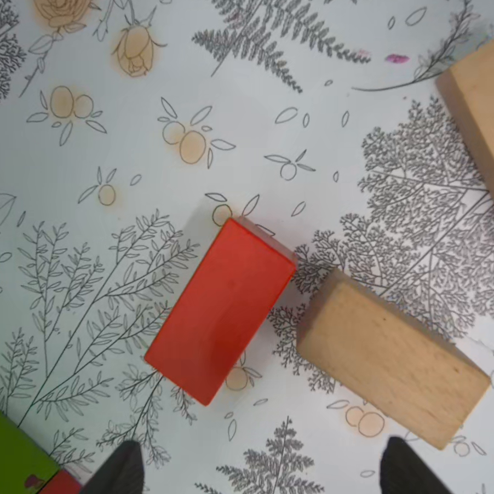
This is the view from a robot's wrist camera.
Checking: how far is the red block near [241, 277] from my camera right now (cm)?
13 cm
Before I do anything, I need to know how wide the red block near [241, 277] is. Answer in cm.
3 cm
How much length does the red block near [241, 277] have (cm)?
6 cm
